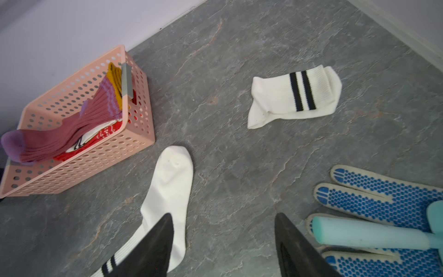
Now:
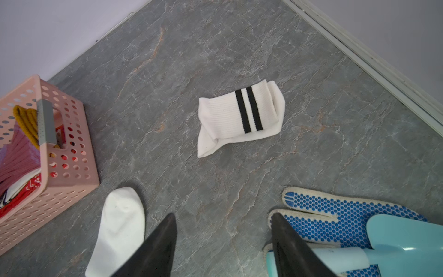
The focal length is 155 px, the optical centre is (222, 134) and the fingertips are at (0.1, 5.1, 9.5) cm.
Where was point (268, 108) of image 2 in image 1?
[324, 89]
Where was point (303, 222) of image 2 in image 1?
[354, 197]
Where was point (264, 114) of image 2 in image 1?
[318, 95]
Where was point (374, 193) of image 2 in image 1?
[437, 182]
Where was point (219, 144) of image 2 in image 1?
[269, 119]
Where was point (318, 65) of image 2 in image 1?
[379, 56]
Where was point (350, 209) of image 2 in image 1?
[408, 192]
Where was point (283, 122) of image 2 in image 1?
[337, 105]
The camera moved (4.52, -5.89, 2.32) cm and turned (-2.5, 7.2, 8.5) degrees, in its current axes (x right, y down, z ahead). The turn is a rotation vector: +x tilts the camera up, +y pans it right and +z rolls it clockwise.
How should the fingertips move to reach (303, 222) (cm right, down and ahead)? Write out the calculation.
Same point in image 1: (354, 197)
Lens distortion: small
Without the rotation = (354, 197) rotated by (2.5, -7.2, -8.5) degrees = (328, 167)
Disparity in y = 167 − 222 = -55 px
Pixels from centre = 167 − 134 = 33 px
Depth = (focal length × move down − pixels from centre × move ahead) / disparity = (155 × (-5.89) − 33 × 2.32) / (-55) = (-912.95 − 76.56) / (-55) = -989.51 / (-55) = 18.0 cm
Right of the camera ≈ 9.5 cm
Down from the camera ≈ 9.5 cm
From the fingertips = (right, down, depth) − fingertips = (9.5, 9.5, 18.0) − (0.1, 5.1, 9.5) = (9.4, 4.4, 8.5) cm
Between the fingers? no
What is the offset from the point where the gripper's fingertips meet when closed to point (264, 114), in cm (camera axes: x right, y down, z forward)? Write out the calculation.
Same point in image 1: (318, 95)
Lens distortion: small
Without the rotation = (318, 95) rotated by (2.5, -7.2, -8.5) degrees = (287, 79)
Disparity in y = 79 − 114 = -35 px
Pixels from centre = 79 − 134 = -55 px
Depth = (focal length × move down − pixels from centre × move ahead) / disparity = (155 × (-5.89) − (-55) × 2.32) / (-35) = (-912.95 − (-127.6)) / (-35) = -785.35 / (-35) = 22.4 cm
Right of the camera = (x − centre x) × depth / focal length = (264 − 222) × 22.4 / 155 = 6.1 cm
Down from the camera = (y − centre y) × depth / focal length = (114 − 134) × 22.4 / 155 = -2.9 cm
From the fingertips = (right, down, depth) − fingertips = (6.1, -2.9, 22.4) − (0.1, 5.1, 9.5) = (6.0, -8.0, 12.9) cm
Between the fingers? no
